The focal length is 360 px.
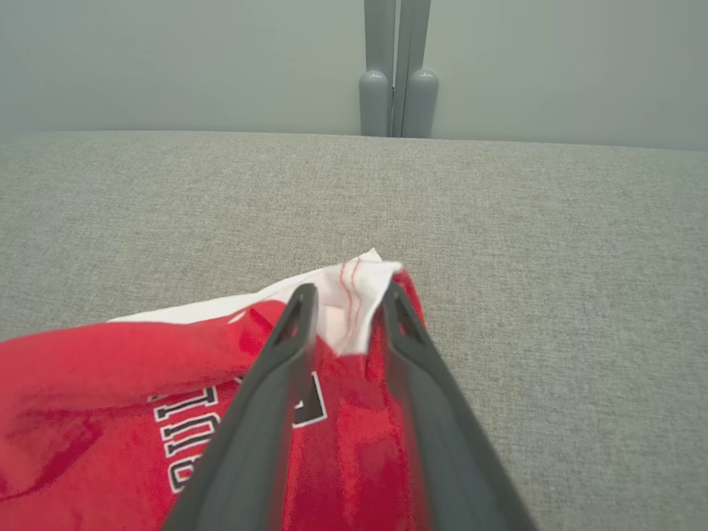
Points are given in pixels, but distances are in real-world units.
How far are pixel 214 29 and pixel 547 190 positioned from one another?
0.455 meters

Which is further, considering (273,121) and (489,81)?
(273,121)

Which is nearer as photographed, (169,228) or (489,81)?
(169,228)

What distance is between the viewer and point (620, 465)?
153 mm

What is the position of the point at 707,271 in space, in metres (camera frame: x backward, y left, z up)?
(-0.197, -0.189, -0.003)

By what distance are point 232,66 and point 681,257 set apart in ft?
1.753

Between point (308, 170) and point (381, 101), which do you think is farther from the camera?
point (381, 101)

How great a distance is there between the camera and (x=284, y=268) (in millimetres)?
202

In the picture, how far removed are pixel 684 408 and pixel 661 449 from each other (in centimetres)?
2.3

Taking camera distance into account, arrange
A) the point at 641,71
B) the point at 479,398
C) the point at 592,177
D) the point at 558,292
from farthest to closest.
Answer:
1. the point at 641,71
2. the point at 592,177
3. the point at 558,292
4. the point at 479,398

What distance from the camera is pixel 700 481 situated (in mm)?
150

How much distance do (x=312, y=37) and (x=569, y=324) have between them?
451 millimetres

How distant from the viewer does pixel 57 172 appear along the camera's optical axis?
0.255 metres

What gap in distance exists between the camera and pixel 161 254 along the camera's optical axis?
0.209m

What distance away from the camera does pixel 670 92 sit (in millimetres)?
466

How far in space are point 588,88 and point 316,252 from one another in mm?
479

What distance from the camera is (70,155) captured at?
269 mm

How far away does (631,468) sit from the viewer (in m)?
0.152

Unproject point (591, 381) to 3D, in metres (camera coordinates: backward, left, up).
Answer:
(-0.169, -0.108, -0.053)

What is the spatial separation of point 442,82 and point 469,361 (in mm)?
442

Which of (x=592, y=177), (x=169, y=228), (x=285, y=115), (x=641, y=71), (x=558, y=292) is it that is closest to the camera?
(x=558, y=292)

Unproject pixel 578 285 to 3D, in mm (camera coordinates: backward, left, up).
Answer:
(-193, -117, -11)

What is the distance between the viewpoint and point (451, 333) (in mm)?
181
